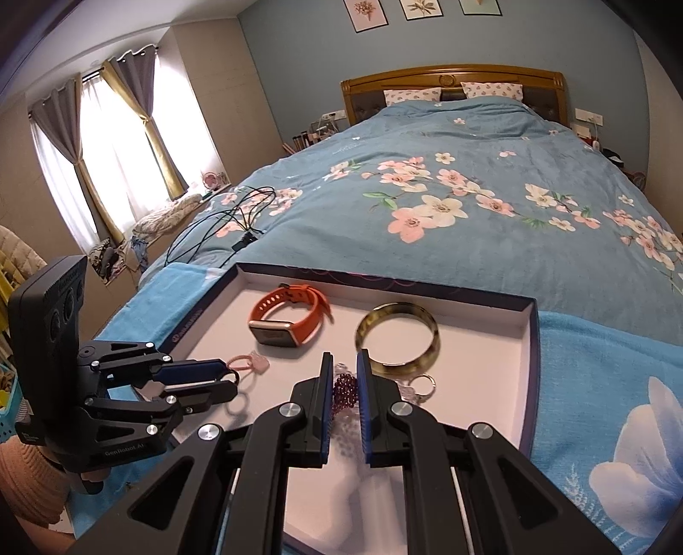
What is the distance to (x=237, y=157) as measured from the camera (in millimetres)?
2114

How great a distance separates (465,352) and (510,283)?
0.190m

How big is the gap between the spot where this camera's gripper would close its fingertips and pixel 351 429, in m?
0.050

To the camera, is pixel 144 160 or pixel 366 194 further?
pixel 144 160

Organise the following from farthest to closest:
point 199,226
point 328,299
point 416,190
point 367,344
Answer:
point 199,226 → point 416,190 → point 328,299 → point 367,344

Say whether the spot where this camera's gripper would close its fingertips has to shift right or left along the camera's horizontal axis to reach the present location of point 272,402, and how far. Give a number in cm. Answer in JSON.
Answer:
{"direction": "left", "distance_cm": 5.3}

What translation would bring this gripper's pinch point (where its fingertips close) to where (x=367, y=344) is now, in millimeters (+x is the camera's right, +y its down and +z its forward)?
(17, 0, 64)

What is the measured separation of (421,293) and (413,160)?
581mm

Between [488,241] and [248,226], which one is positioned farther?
[248,226]

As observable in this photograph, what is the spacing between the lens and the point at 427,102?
135.8 cm

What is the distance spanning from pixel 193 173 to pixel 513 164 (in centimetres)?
259.6

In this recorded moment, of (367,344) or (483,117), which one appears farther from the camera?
(483,117)

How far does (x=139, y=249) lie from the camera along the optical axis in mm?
1568

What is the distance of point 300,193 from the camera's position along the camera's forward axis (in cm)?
81.5

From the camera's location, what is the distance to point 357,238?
0.420m

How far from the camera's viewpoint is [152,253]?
1.661 meters

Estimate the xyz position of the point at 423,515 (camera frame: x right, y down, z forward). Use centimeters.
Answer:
(1.7, 4.6, 3.9)

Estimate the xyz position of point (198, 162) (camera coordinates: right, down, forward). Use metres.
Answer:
(-1.426, -1.319, 2.064)

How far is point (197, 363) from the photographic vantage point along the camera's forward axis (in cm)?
17.0

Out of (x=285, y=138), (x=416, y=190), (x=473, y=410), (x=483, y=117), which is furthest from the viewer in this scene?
(x=285, y=138)

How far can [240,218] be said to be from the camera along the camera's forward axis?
0.788 m

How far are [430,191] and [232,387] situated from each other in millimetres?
470

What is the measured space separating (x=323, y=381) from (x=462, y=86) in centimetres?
205.3

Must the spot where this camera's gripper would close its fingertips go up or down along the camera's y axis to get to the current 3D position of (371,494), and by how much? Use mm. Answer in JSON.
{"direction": "down", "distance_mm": 75}

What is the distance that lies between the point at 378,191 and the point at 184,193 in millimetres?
2312

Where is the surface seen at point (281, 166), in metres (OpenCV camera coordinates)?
(-0.288, -0.607, 1.100)

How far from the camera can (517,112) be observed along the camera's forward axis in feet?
3.242
